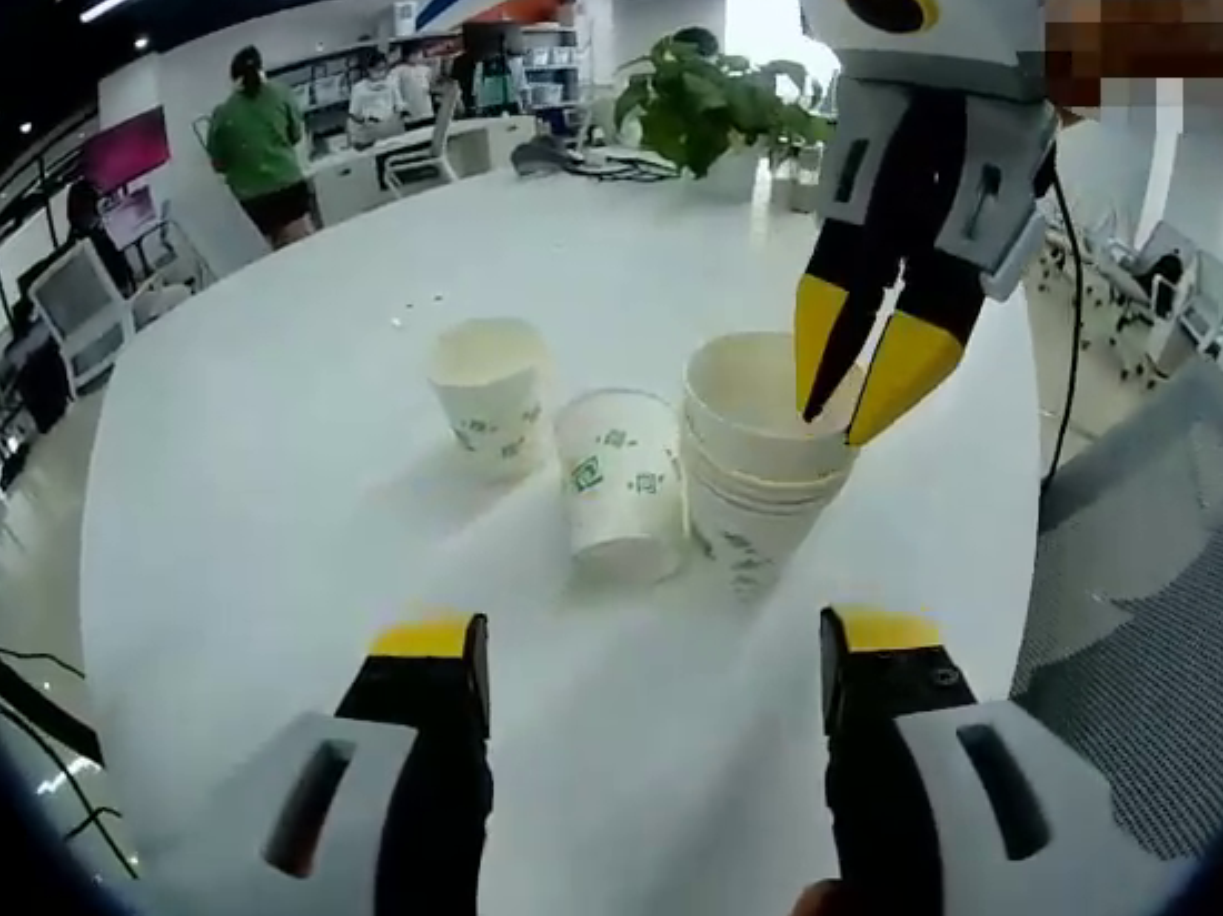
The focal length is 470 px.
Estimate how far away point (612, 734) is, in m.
0.169
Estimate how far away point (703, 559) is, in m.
0.244
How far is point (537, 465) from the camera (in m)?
0.294
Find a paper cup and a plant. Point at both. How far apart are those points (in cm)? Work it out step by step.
Paper cup: pixel (490, 365), depth ≈ 24.6 cm
Plant: pixel (703, 107), depth ≈ 63.2 cm
Offset across the image ≈ 46.8 cm
Depth offset = 63.2 − 24.6 = 38.6 cm
Straight-line distance = √(offset across the image² + depth offset²) = √(46.8² + 38.6²) = 60.7 cm
